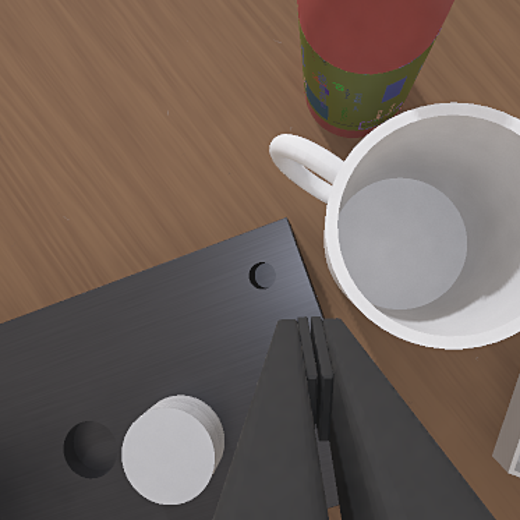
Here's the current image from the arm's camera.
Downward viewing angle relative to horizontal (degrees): 82 deg
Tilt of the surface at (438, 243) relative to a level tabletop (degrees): 0 deg
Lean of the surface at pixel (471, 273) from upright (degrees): 1 deg
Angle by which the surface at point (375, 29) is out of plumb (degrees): 29 deg
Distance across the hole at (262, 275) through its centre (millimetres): 15 mm
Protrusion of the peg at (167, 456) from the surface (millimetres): 24 mm
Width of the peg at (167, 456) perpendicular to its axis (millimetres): 48 mm
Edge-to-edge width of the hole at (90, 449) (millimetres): 32 mm
